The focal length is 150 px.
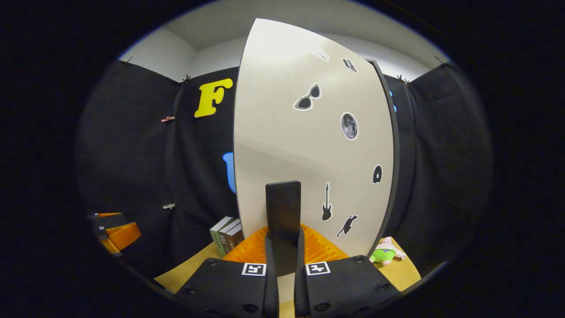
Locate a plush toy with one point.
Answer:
(385, 252)

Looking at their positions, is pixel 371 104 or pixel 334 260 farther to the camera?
pixel 371 104

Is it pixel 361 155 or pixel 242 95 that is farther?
pixel 361 155

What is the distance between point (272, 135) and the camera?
148 mm

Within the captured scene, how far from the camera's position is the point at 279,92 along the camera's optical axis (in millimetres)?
148

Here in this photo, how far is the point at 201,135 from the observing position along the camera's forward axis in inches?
25.38

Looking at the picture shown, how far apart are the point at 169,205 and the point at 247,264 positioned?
2.867ft

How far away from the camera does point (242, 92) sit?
0.439 feet

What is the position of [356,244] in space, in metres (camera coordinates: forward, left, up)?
(0.218, -0.151, -0.191)

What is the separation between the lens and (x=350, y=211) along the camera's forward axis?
20.0cm

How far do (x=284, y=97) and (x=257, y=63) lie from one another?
0.065m

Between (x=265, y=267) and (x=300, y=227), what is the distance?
7.5cm

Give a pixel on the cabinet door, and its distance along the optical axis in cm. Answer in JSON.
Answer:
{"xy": [309, 132], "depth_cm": 16.4}

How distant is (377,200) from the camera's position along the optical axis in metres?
0.223

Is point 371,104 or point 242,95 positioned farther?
point 371,104

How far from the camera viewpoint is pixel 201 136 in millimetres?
645

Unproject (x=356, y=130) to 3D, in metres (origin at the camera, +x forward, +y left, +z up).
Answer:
(0.192, -0.112, 0.055)

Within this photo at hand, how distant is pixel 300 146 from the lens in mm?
160

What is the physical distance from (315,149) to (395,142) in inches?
8.04

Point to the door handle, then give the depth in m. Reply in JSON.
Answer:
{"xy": [283, 221], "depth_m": 0.123}
